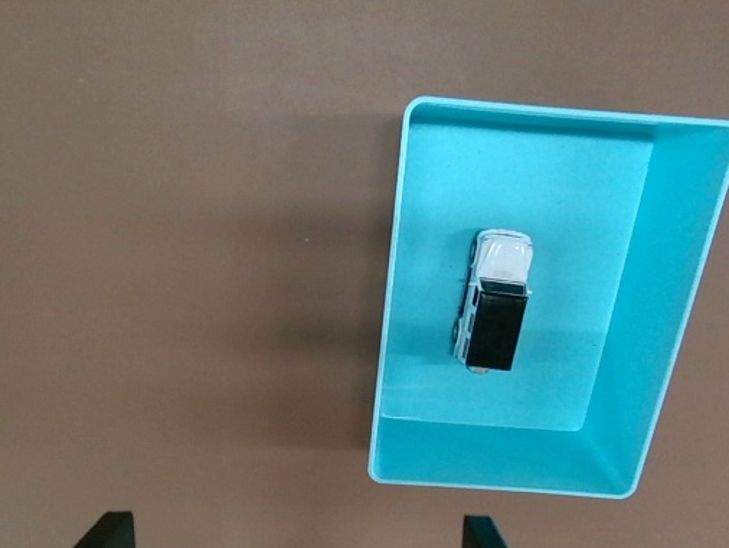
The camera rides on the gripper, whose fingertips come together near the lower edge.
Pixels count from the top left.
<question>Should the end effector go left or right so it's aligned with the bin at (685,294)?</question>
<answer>Right.</answer>
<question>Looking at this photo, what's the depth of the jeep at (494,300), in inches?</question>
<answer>18.8 inches.</answer>
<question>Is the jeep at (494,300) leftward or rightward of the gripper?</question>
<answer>Right.</answer>
